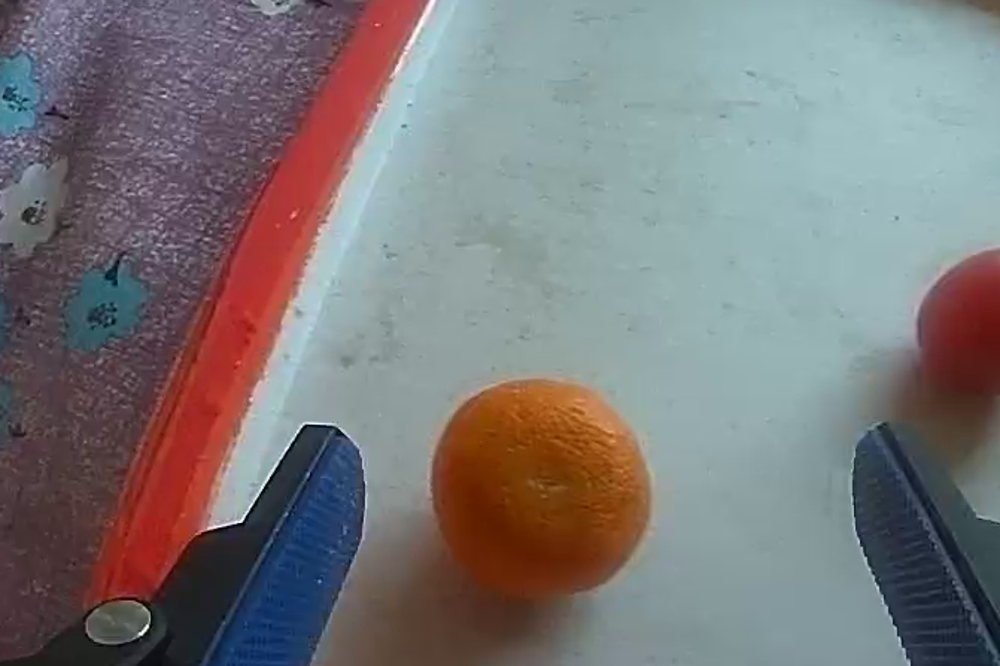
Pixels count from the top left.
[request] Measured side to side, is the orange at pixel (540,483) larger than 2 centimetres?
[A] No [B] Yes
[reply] [B] Yes
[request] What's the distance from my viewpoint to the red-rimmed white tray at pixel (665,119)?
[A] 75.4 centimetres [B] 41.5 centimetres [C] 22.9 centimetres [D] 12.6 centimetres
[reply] [C] 22.9 centimetres
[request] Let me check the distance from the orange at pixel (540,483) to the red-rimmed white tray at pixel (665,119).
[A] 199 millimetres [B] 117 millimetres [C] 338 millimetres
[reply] [B] 117 millimetres
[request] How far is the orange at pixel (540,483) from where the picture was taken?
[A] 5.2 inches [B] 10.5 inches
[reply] [A] 5.2 inches
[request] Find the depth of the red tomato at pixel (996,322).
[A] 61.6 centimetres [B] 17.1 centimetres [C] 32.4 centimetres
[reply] [B] 17.1 centimetres
